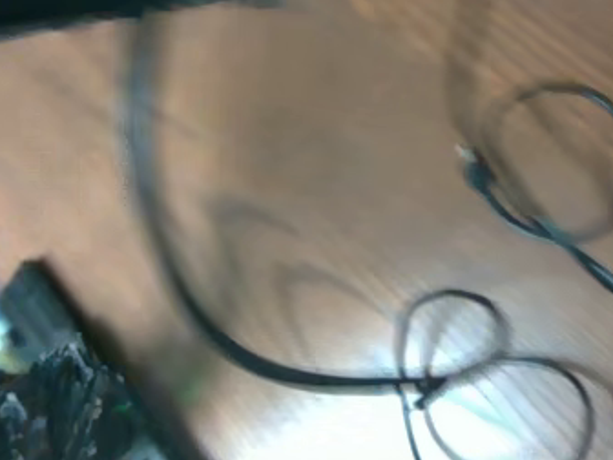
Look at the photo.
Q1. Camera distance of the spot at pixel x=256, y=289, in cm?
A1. The camera is 51.2 cm from the spot at pixel x=256, y=289.

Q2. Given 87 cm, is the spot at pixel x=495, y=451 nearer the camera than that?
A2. yep

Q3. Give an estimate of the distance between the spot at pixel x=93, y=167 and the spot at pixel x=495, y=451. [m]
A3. Around 0.469 m.

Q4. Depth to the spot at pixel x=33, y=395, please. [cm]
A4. The depth is 8.7 cm.

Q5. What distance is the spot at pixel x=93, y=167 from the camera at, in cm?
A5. The depth is 63.2 cm.

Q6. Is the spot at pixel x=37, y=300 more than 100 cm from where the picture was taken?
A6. nope

